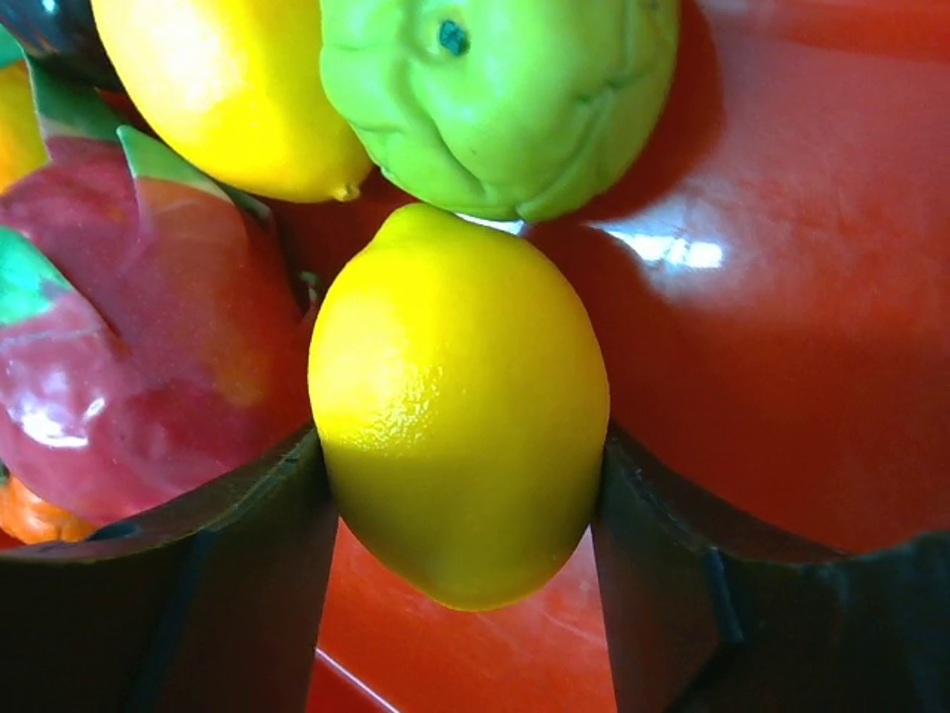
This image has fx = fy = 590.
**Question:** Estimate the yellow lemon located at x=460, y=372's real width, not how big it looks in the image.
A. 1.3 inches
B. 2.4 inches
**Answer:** B

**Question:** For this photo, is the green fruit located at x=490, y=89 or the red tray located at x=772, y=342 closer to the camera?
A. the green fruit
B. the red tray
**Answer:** A

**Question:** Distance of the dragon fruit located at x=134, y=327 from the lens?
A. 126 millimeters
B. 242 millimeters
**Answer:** A

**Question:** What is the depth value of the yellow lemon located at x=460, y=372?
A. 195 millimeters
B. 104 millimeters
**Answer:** B

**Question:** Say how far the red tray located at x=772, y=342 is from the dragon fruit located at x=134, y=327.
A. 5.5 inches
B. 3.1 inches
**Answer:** A

